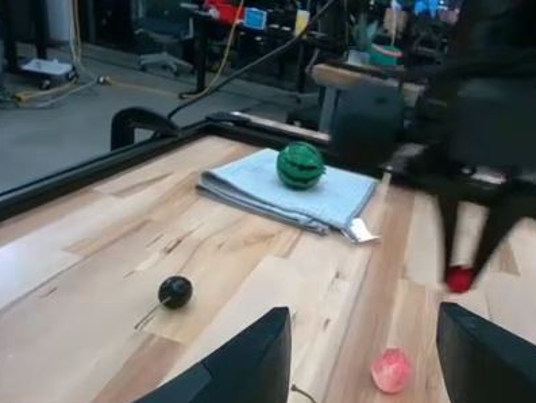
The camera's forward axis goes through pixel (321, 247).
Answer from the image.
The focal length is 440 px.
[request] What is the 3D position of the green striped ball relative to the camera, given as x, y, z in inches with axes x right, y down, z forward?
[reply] (-1.1, -4.0, 21.6)
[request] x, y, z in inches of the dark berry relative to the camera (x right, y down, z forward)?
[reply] (-4.3, 1.3, 12.8)
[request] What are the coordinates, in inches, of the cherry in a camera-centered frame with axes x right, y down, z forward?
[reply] (3.6, 0.9, 11.4)
